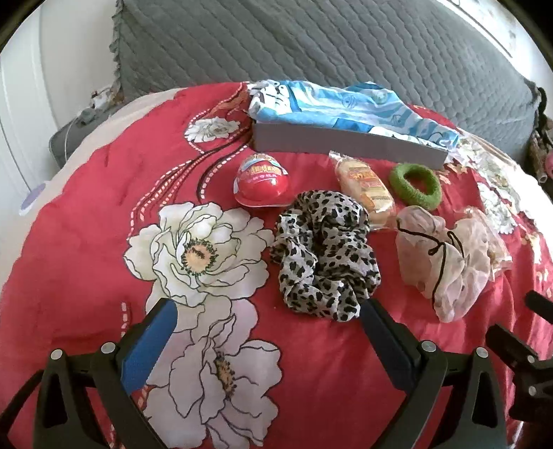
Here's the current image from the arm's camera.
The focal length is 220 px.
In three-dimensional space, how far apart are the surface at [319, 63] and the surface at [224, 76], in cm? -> approximately 30.7 cm
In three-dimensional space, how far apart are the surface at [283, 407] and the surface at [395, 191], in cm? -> approximately 23.0 cm
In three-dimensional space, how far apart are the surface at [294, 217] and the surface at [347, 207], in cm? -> approximately 4.0 cm
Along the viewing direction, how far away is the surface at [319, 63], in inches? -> approximately 20.4 in
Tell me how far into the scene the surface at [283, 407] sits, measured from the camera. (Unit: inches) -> approximately 3.7 in
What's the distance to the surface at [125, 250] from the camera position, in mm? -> approximately 160 mm
